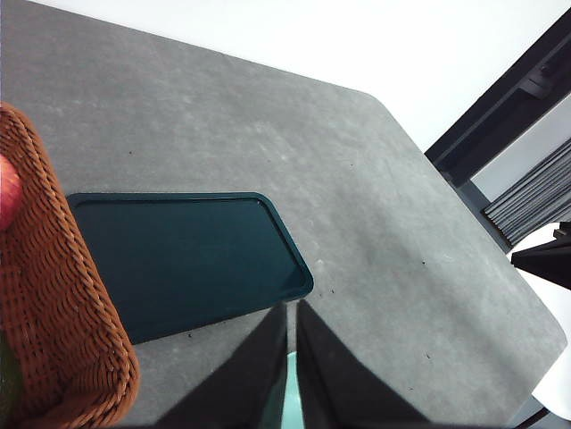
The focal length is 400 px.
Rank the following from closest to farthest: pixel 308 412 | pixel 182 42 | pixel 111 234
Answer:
pixel 308 412, pixel 111 234, pixel 182 42

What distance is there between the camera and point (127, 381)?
0.266 meters

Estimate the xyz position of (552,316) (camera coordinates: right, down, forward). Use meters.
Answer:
(0.562, 0.220, 0.878)

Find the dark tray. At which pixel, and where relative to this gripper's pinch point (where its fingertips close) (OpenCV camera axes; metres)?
[178,258], offset (-0.120, 0.016, 0.301)

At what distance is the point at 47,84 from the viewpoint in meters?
0.482

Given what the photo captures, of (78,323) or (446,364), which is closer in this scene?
(78,323)

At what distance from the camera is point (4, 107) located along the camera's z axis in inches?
13.70

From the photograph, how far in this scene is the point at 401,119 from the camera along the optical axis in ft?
4.348

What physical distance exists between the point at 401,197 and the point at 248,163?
0.366m

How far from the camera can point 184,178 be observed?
1.675 ft

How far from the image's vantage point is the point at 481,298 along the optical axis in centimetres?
74.6

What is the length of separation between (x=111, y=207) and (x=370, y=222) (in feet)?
1.404

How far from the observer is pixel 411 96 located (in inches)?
49.07

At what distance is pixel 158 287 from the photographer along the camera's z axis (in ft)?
1.280

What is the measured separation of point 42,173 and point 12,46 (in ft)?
0.880

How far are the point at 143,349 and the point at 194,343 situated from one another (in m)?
0.048

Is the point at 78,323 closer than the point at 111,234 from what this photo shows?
Yes

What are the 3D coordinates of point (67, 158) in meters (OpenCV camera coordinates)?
(-0.238, -0.059, 0.430)
